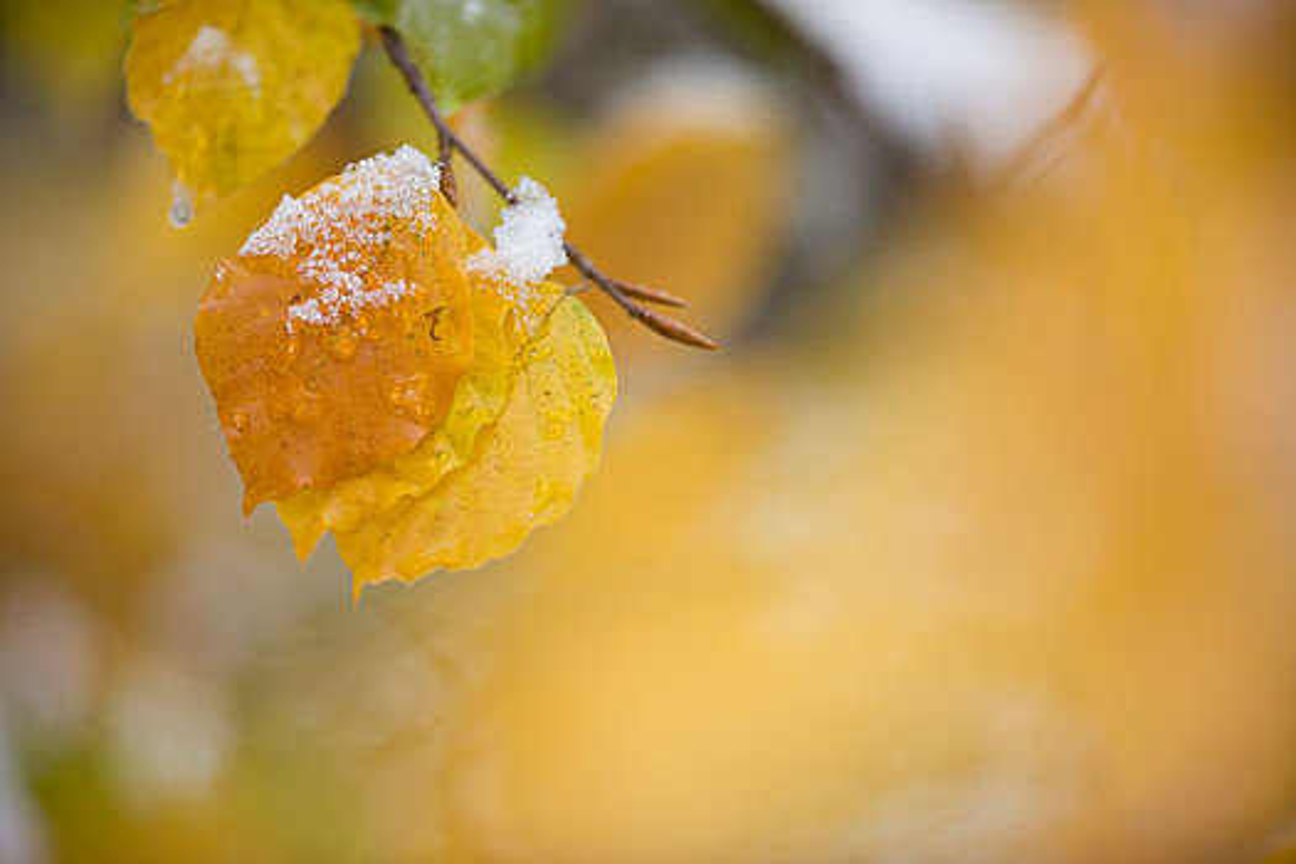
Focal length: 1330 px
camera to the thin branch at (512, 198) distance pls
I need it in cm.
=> The camera is 18.9 cm from the thin branch at (512, 198).
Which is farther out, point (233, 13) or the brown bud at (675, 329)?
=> point (233, 13)
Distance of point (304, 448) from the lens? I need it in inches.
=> 6.8 in.
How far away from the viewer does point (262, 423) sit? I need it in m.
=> It's 0.175 m away.
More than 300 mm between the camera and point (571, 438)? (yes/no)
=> No.
